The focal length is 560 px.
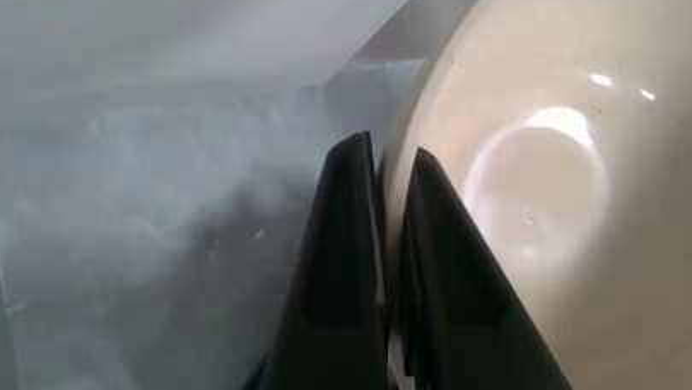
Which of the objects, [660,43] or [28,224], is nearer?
[660,43]

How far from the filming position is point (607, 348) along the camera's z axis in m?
0.178

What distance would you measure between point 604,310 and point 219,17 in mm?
316

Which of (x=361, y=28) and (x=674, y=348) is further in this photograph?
(x=361, y=28)

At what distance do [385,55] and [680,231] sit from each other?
593mm

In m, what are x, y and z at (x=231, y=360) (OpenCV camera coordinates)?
(-0.162, 0.233, 0.792)

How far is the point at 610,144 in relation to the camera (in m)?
0.180

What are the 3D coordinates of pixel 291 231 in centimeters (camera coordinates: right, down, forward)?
(-8.0, 5.3, 81.5)

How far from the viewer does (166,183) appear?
0.765 m

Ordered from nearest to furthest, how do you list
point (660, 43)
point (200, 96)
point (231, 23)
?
point (660, 43) < point (231, 23) < point (200, 96)

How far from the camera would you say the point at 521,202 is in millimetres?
181

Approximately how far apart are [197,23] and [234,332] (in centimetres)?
51.4

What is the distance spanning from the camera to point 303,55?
55.2 centimetres

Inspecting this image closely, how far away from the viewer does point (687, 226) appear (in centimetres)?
18.0

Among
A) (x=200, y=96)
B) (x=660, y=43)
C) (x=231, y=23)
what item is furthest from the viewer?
(x=200, y=96)

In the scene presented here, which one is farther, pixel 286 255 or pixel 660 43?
pixel 286 255

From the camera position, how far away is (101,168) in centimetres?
74.2

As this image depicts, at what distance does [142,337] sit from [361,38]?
0.507m

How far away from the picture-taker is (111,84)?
21.23 inches

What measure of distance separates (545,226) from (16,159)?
72.4 cm

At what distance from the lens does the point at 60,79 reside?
0.481 metres

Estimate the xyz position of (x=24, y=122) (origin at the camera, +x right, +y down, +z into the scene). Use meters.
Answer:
(-0.378, -0.085, 0.647)

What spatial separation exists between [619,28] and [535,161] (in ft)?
0.151
